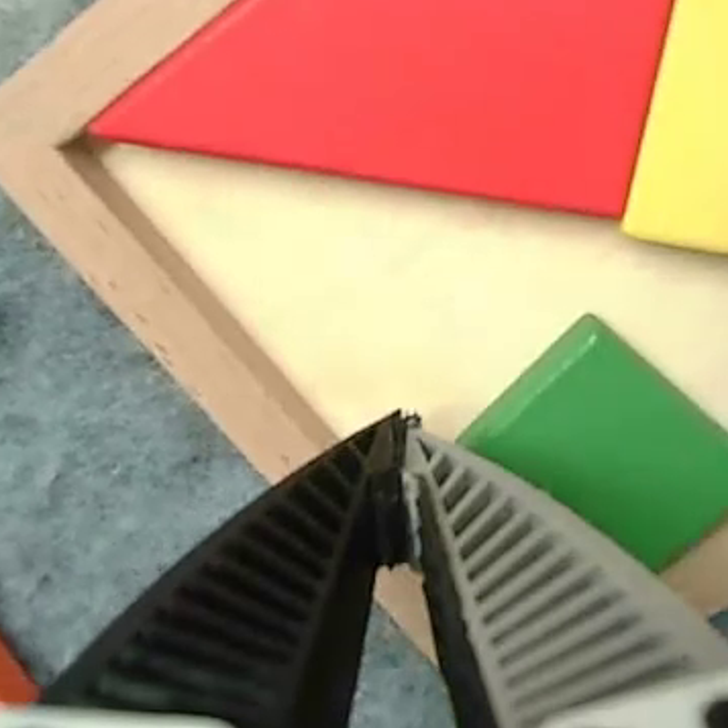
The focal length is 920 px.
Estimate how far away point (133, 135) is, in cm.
11.7
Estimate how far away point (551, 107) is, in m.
0.113
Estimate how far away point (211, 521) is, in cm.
14.8
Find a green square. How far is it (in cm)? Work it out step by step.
Position in the image: (592, 427)
Endpoints: (523, 374), (705, 534)
Size in the image = √((705 − 523)² + (534 − 374)²) = 242 px
Physical size ≈ 3.5 cm
Distance = focal length × physical size / size in the image = 920 × 3.5 / 242 = 13.3 cm
